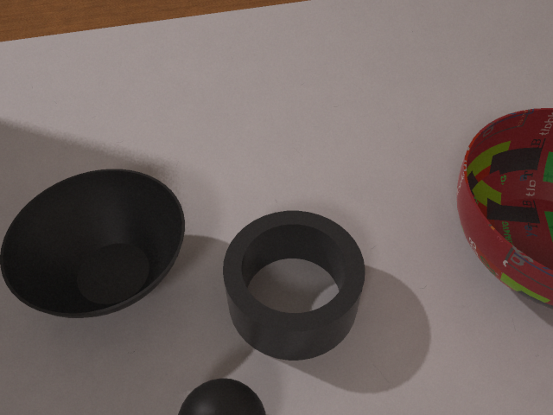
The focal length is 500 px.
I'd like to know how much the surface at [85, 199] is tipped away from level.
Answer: 58 deg.
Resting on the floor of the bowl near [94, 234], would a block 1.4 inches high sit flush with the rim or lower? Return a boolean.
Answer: True
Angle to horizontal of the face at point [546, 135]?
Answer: 79 deg.
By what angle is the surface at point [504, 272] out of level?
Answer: 76 deg.
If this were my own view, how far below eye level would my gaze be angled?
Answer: 51 deg.
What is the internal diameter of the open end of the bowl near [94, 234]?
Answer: 5.1 inches.
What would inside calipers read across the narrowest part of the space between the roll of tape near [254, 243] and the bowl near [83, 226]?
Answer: 1.3 inches.
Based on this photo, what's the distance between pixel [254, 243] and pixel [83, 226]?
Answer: 5.9 inches.
